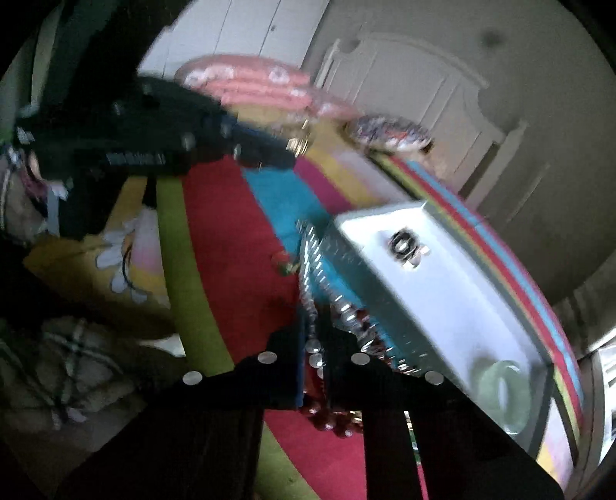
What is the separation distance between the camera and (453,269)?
0.790ft

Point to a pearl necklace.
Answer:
(308,269)

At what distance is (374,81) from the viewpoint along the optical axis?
119.6cm

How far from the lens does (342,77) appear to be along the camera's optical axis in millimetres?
1399

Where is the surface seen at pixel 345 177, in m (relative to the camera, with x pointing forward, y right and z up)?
(0.309, 0.047, 0.105)

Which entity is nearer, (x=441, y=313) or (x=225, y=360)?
(x=225, y=360)

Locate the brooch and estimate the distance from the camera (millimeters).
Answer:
(404, 246), 205 millimeters

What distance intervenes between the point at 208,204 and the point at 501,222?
1190 millimetres

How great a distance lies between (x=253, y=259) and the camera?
0.167 meters

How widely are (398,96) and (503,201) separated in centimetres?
83.8

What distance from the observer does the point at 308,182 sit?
267mm

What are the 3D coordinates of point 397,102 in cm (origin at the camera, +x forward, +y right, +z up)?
(112.5, 51.5, 90.5)

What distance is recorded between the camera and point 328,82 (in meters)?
1.518

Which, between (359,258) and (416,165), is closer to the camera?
(359,258)

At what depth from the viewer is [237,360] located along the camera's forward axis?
0.381 feet

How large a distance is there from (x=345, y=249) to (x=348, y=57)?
1.854 metres

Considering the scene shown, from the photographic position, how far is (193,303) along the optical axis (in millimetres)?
130

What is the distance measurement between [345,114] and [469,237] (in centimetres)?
117.4

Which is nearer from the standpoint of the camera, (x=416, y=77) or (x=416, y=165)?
(x=416, y=165)
